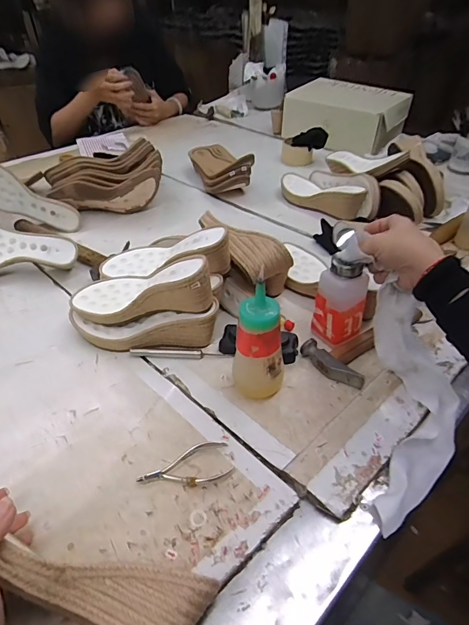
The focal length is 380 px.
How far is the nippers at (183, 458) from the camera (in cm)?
42.0
